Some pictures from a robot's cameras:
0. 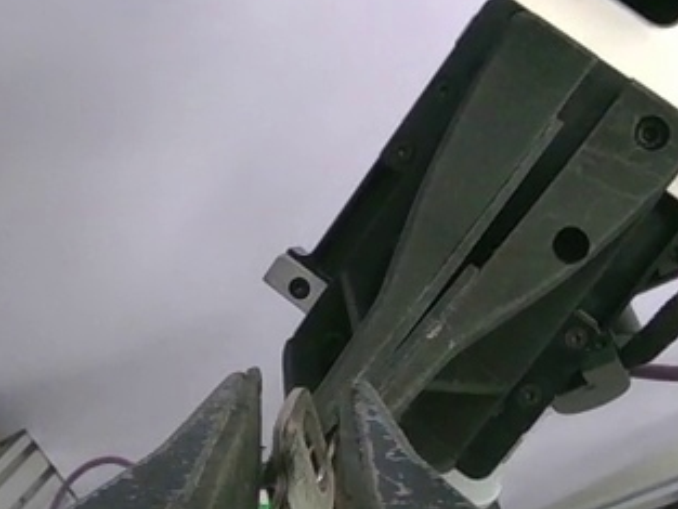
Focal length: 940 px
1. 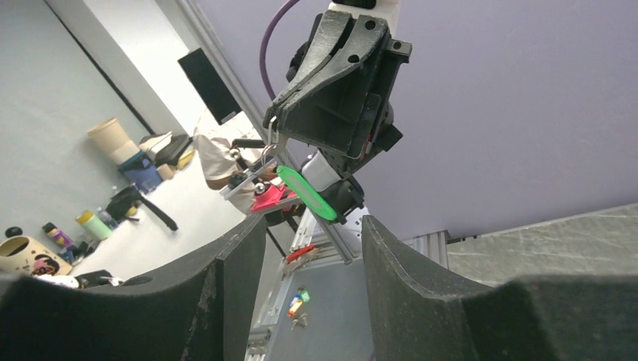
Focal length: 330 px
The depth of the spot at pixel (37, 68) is 96.5 inches.
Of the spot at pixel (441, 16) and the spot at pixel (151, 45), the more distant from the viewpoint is the spot at pixel (151, 45).
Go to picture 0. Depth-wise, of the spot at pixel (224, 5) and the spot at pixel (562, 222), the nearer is the spot at pixel (562, 222).
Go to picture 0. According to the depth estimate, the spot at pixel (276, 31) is 29.9 inches from the camera.
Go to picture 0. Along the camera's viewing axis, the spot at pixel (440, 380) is 8.7 inches out.
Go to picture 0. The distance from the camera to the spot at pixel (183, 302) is 33.3 inches.
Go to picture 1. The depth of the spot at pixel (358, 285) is 36.3 inches.
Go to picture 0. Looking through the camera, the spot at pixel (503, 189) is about 8.2 inches away.
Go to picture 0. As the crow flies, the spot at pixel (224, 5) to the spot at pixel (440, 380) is 23.4 inches.
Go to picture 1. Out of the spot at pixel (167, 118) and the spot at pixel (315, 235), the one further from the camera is the spot at pixel (167, 118).
